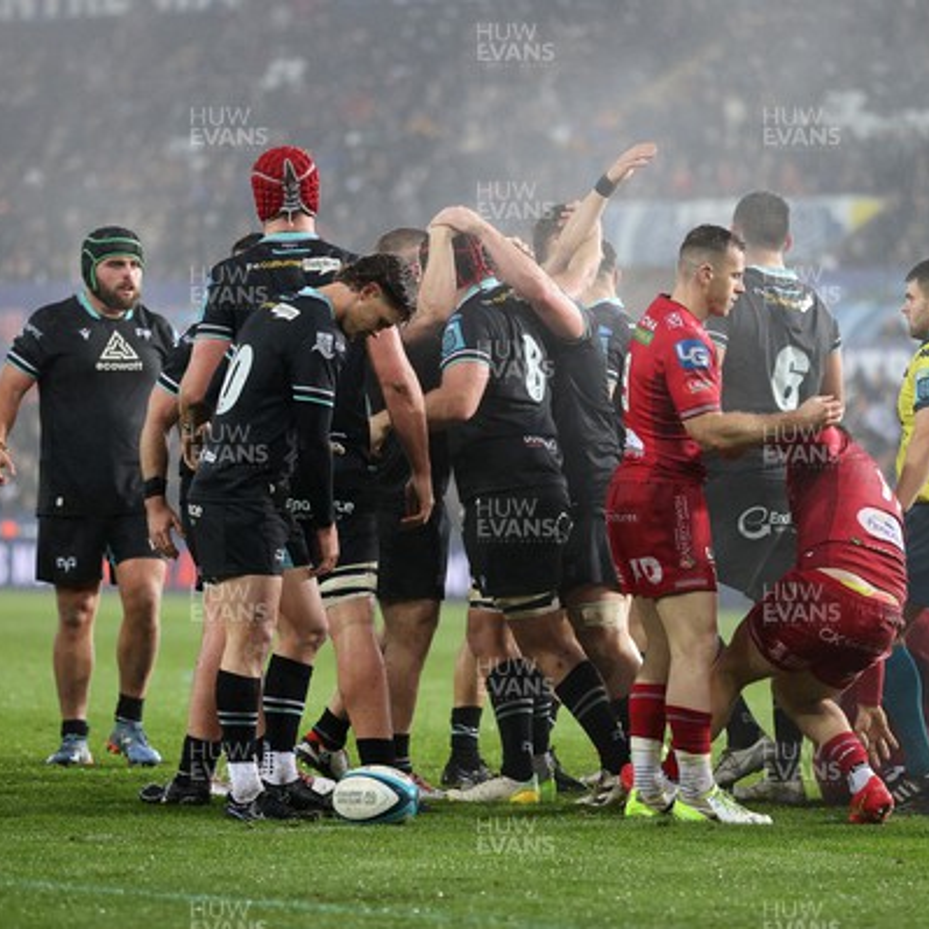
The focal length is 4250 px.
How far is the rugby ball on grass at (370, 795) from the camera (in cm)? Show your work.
Edges: (331, 794), (420, 794)
Physical span ≈ 32.3 cm
Span in the image = 420 - 331 = 89 px
Distance = focal length · physical span / span in the image = 4250 · 32.3 / 89 = 1542.4 cm
